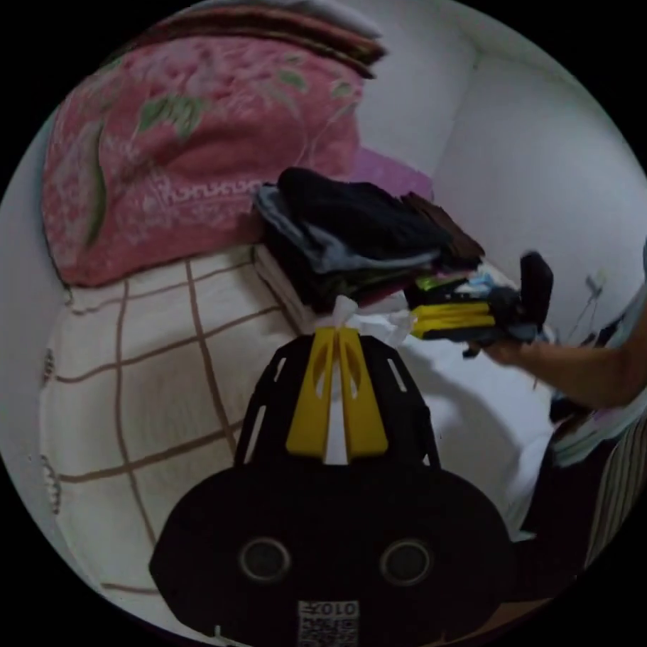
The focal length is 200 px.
### How far into the scene is point <394, 215>, counting from the camera?
[a] 271 mm [b] 1014 mm [c] 524 mm [d] 1961 mm
[a] 271 mm

### Out of point <422, 373> and point <373, 223>, which one is the farther away?
[a] point <373, 223> [b] point <422, 373>
[b] point <422, 373>

### Need the closer of point <173, 457> and point <187, 234> to the camera.
[a] point <187, 234> [b] point <173, 457>
[b] point <173, 457>

### Point <304, 249> closer than 100 mm to the lens?
[a] No [b] Yes
[a] No

### Find the real distance, not the image one, between point <394, 215> and point <462, 214>.
[a] 1020 mm [b] 349 mm [c] 597 mm [d] 1744 mm
[d] 1744 mm

